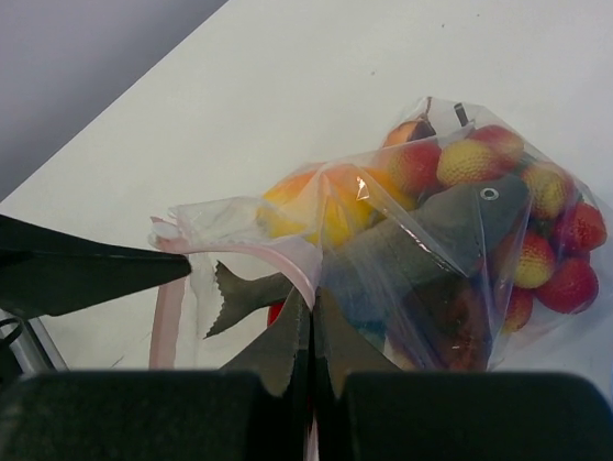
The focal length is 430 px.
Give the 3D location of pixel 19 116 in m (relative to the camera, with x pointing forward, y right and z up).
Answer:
(0.538, -0.355, 0.141)

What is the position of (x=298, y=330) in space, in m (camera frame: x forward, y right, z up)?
(0.102, -0.002, -0.024)

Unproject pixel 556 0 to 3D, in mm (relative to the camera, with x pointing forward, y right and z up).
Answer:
(426, 250, 230)

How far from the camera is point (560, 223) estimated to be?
0.264 meters

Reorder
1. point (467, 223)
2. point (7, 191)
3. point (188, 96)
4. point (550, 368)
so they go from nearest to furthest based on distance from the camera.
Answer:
point (467, 223) → point (550, 368) → point (188, 96) → point (7, 191)

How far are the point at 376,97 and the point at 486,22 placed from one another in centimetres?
13.8

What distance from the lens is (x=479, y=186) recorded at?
0.254m

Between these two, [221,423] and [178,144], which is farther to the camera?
[178,144]

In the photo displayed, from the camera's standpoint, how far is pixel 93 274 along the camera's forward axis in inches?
6.92

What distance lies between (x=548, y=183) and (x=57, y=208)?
0.494 meters

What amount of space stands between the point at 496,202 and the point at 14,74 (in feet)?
1.789

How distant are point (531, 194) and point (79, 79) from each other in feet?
1.805

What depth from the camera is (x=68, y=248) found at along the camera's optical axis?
16.2 cm

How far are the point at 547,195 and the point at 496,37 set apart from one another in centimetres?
23.8

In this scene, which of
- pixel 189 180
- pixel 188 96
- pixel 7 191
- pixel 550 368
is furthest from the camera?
pixel 7 191

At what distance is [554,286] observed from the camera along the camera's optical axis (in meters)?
0.259

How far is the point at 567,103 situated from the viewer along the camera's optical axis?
14.92 inches

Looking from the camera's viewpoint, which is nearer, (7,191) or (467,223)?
(467,223)

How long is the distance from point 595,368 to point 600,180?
0.151 metres

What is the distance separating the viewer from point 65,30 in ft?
1.687

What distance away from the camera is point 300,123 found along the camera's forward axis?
17.76 inches

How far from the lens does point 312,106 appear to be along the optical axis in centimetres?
45.7
